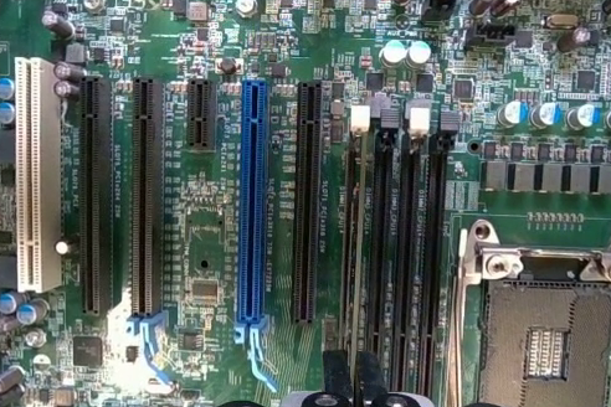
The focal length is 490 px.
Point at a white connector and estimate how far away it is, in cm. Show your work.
Location: (36, 101)
Edges: (37, 58), (37, 292)
Size in the image = 292 - 58 = 234 px
Actual size ≈ 8.3 cm
Distance = focal length * actual size / size in the image = 490 * 8.3 / 234 = 17.4 cm
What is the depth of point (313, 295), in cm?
18.6
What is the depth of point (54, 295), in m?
0.193
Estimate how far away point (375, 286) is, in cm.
18.7
